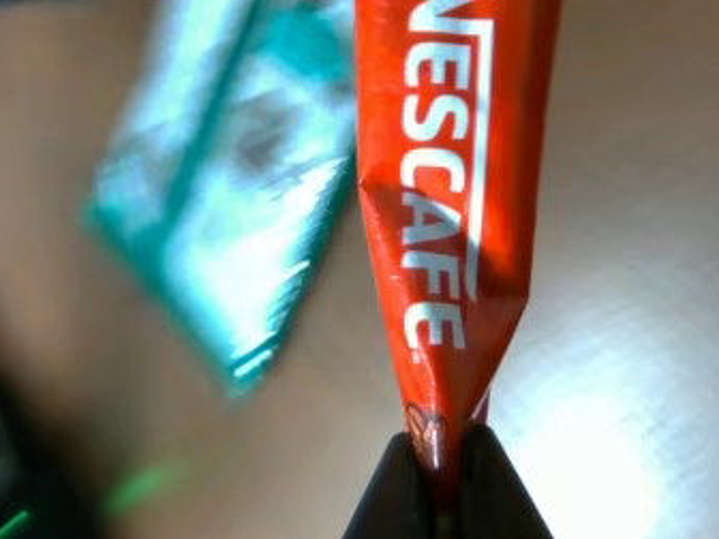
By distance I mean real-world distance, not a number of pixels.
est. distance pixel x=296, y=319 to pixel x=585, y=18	0.16 metres
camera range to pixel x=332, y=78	0.24 metres
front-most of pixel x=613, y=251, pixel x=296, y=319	pixel x=613, y=251
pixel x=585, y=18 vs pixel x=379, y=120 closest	pixel x=379, y=120
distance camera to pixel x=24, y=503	0.39 metres
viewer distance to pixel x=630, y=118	0.19 metres
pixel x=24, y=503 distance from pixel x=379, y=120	0.38 metres
